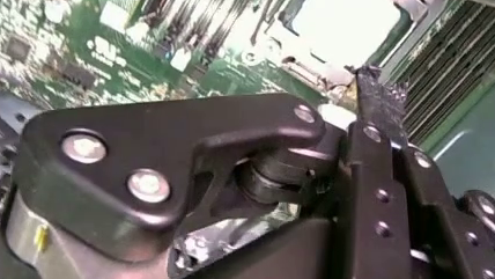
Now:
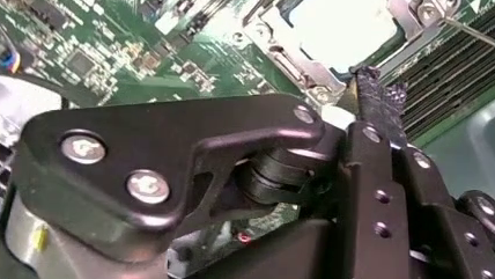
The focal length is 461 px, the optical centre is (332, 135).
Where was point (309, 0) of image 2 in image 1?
[307, 6]
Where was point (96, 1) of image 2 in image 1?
[117, 55]
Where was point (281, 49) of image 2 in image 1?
[293, 59]
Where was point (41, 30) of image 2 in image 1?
[77, 92]
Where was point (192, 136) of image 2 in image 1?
on the gripper
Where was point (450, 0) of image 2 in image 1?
out of view
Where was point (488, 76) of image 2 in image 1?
out of view
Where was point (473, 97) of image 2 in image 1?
out of view
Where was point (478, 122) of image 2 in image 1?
out of view
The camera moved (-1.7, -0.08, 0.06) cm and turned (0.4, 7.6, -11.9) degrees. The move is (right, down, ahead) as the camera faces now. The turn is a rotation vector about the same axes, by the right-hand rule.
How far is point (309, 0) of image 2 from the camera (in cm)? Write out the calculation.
Same point in image 1: (307, 6)
Lens distortion: small
Corrected for the turn = (307, 6) rotated by (-0.4, -7.6, 11.9) degrees = (273, -1)
Shift in x = 273 - 309 = -36 px
Pixels from centre = 273 - 332 = -59 px
Depth = (focal length · move right - pixels from centre · move ahead) / shift = (461 · (-1.7) - (-59) · 0.06) / (-36) = (-783.7 - (-3.54)) / (-36) = -780.16 / (-36) = 21.7 cm
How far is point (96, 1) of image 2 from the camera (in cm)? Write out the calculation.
Same point in image 1: (117, 55)
Lens distortion: small
Corrected for the turn = (117, 55) rotated by (-0.4, -7.6, 11.9) degrees = (61, 0)
Shift in x = 61 - 96 = -35 px
Pixels from centre = 61 - 332 = -271 px
Depth = (focal length · move right - pixels from centre · move ahead) / shift = (461 · (-1.7) - (-271) · 0.06) / (-35) = (-783.7 - (-16.26)) / (-35) = -767.44 / (-35) = 21.9 cm
